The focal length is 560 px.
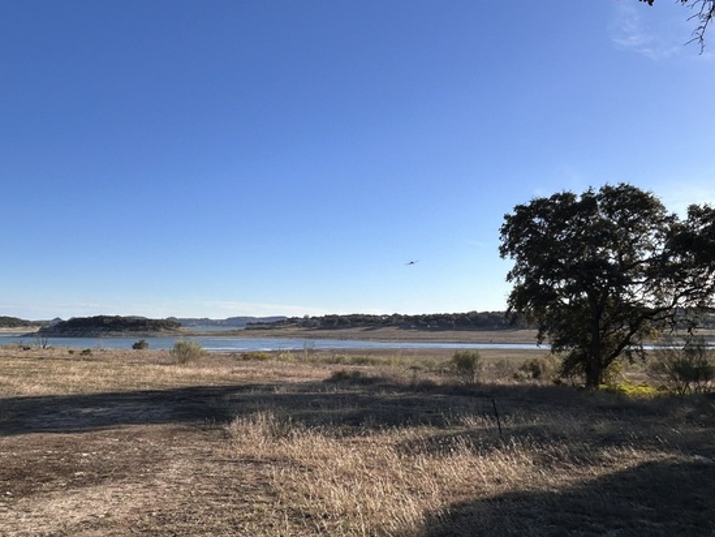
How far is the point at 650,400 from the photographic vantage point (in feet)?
78.0

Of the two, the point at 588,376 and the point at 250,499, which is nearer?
the point at 250,499

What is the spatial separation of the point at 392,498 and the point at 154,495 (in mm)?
3879

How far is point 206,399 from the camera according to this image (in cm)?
2520

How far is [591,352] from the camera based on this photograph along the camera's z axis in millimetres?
31703

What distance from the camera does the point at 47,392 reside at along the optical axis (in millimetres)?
25691

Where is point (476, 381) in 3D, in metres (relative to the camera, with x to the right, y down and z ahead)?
(7.75, 7.37, 36.94)

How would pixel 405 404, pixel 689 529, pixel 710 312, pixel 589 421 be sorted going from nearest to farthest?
pixel 689 529 → pixel 589 421 → pixel 405 404 → pixel 710 312

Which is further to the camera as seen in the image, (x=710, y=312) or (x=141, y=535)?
(x=710, y=312)

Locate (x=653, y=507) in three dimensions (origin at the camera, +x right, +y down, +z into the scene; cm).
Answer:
(409, 330, 788)

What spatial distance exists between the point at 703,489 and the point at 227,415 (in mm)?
14981

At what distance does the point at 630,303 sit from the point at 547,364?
1422 cm

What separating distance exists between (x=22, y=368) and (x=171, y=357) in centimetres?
1909

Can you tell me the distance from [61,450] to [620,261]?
27.9m

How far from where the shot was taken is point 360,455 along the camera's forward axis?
11845 millimetres

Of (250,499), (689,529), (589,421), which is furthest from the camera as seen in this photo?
(589,421)

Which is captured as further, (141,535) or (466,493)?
(466,493)

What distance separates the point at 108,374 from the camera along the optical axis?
120ft

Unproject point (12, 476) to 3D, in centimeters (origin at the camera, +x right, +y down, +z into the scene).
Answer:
(-646, 388, 1045)

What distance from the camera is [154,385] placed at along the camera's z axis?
31.5 metres

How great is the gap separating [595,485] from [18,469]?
420 inches

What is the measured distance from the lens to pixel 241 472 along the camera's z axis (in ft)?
35.3

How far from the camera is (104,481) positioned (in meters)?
10.1
